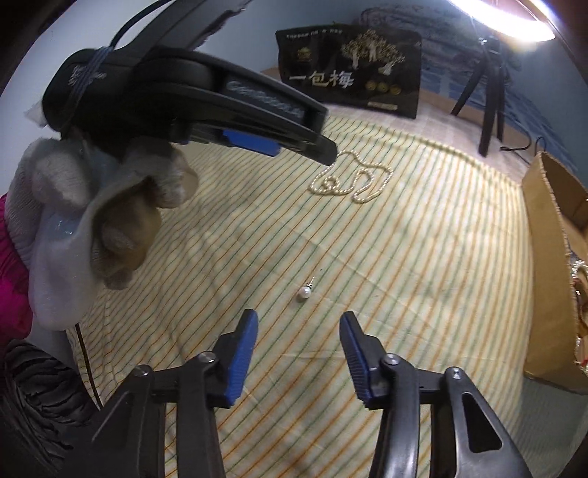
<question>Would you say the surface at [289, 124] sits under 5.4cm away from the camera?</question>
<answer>no</answer>
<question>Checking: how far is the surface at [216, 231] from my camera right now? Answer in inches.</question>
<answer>approximately 8in</answer>
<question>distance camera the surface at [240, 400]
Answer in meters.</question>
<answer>approximately 0.13m</answer>
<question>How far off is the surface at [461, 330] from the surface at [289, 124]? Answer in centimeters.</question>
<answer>approximately 17cm</answer>
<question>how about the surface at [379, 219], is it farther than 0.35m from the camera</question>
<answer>no</answer>
